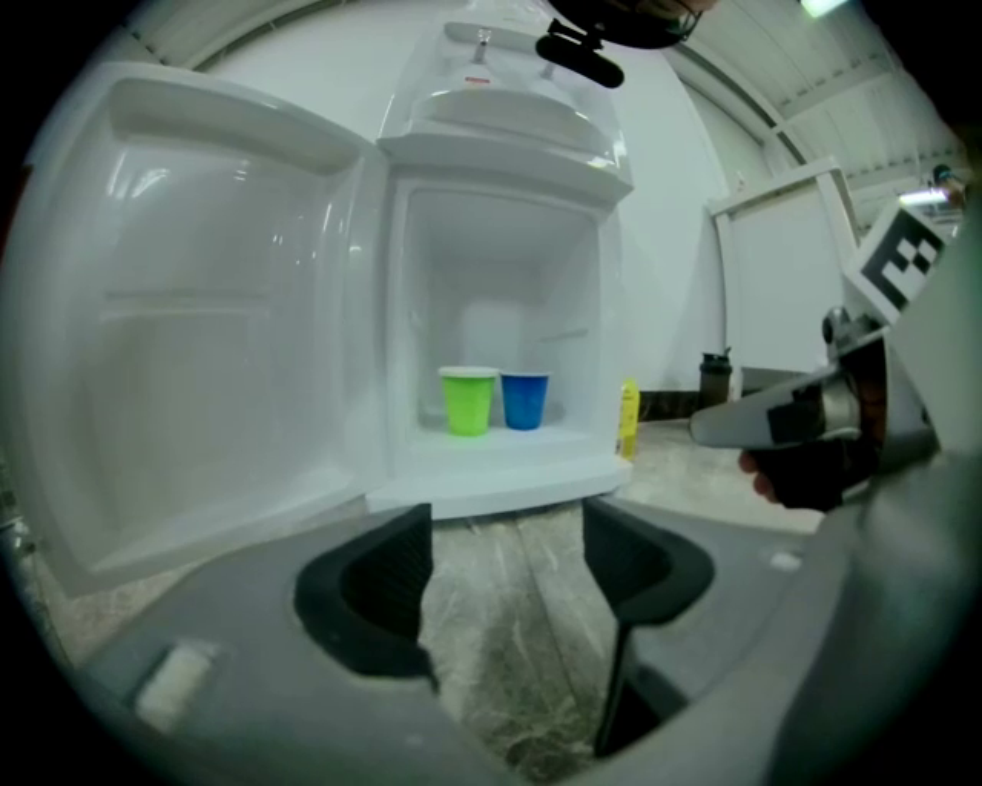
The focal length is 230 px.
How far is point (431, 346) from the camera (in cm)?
35.2
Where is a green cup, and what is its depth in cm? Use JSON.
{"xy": [468, 401], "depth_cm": 25.2}
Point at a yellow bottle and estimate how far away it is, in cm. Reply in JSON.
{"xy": [629, 419], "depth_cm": 31.2}
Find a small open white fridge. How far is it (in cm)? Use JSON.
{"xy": [507, 461], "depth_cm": 24.0}
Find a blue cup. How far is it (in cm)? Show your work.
Pixel: (525, 399)
Edges: (502, 402), (545, 402)
Span in the image = 545 - 502 = 43 px
Actual span ~ 5.4 cm
Distance from the camera = focal length * actual span / span in the image = 230 * 5.4 / 43 = 28.9 cm
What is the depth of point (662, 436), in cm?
44.9
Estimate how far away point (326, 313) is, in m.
0.154
